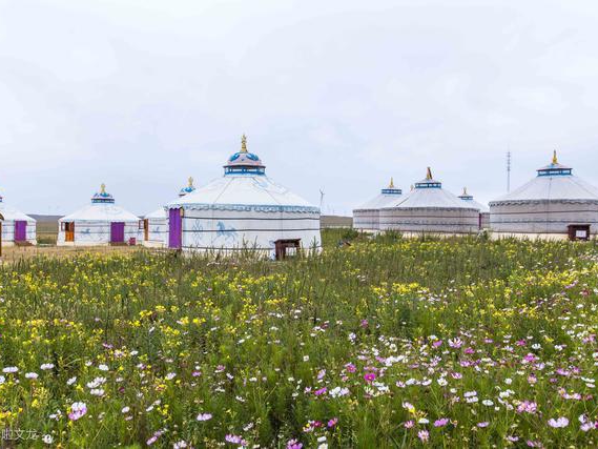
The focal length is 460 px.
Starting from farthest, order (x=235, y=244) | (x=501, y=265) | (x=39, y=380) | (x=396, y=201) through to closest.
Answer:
(x=396, y=201), (x=235, y=244), (x=501, y=265), (x=39, y=380)

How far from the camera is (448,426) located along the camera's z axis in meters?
2.98

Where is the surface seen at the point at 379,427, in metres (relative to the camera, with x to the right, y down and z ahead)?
(0.50, 1.24, 2.85)

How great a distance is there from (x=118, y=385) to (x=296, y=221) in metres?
14.3

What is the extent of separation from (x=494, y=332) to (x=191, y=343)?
3.56m

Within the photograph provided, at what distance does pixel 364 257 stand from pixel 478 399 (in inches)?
413

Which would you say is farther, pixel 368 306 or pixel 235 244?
pixel 235 244

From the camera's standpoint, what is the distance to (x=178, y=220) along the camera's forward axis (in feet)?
59.0

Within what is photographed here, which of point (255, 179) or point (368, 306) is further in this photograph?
point (255, 179)

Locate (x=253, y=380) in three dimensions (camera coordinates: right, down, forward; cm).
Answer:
(-35, 119, 354)

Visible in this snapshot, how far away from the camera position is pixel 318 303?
6.93m

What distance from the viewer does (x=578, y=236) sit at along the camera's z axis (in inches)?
942

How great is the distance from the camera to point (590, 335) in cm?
402

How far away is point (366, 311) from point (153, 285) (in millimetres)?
4172

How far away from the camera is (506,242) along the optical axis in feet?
58.4

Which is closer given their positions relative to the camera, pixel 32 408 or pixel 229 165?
pixel 32 408

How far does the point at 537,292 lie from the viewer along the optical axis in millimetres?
7365

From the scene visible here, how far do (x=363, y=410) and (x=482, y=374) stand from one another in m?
1.13

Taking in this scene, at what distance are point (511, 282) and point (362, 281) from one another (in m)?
2.81

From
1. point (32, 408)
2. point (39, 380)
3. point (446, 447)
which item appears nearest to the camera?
point (446, 447)

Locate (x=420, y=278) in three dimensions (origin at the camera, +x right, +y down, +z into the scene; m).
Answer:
(2.60, 1.15, 9.94)

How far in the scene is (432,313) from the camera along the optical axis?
597 centimetres

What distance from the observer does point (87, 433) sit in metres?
2.68
